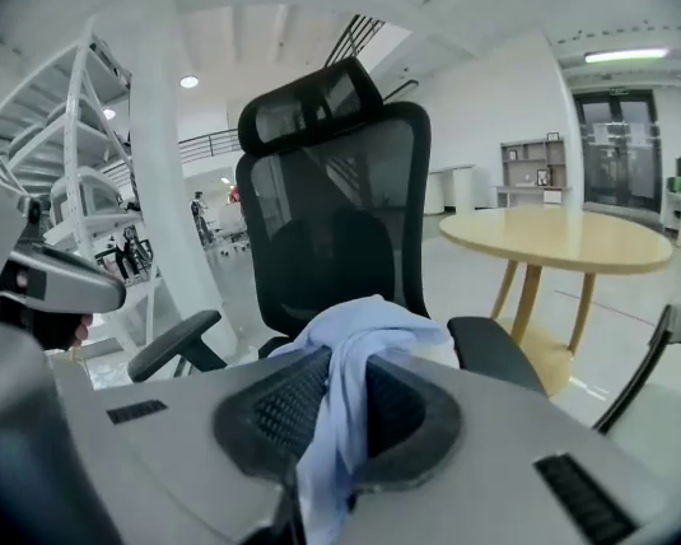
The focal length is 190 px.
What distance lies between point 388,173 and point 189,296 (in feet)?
4.056

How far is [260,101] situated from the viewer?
1.149 feet

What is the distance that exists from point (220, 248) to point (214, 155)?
11.562ft

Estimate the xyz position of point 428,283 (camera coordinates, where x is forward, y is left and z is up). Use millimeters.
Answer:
(1561, -753, -102)

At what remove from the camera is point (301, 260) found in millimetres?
466

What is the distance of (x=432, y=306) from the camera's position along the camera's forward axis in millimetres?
1273

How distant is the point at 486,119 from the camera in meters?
1.760

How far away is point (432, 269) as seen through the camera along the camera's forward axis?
5.808 ft

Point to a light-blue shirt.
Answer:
(349, 322)

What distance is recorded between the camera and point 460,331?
0.230 m

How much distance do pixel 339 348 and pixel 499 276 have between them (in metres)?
1.843

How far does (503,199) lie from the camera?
1.990 meters

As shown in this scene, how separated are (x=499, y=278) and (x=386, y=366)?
1815mm

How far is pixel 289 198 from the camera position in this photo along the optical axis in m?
0.436

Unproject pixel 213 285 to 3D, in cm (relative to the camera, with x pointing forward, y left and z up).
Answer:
(115.7, 84.8, -10.1)

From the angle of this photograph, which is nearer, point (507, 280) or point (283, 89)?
point (283, 89)

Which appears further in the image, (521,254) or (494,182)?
(494,182)

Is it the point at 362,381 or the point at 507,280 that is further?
the point at 507,280
